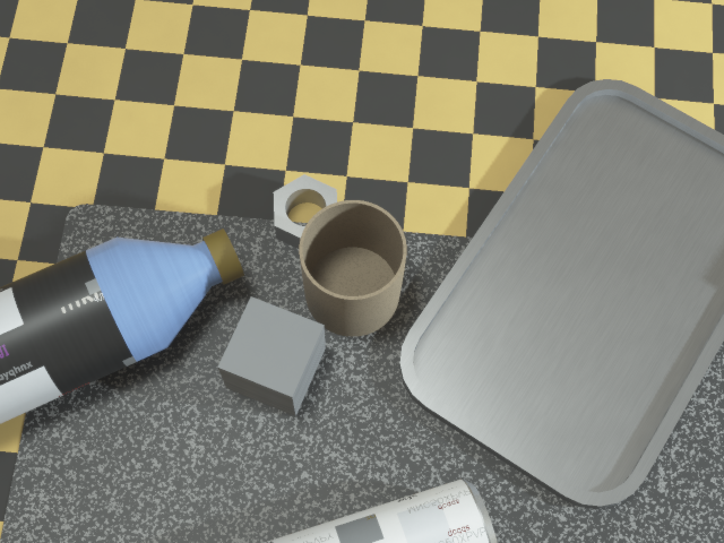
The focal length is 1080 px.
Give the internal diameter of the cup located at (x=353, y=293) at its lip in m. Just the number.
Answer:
0.055
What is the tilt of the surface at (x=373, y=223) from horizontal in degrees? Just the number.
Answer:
90
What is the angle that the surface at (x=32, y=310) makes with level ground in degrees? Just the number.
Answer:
4
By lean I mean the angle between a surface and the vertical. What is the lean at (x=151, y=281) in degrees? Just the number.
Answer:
57
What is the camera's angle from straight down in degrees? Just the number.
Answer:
21
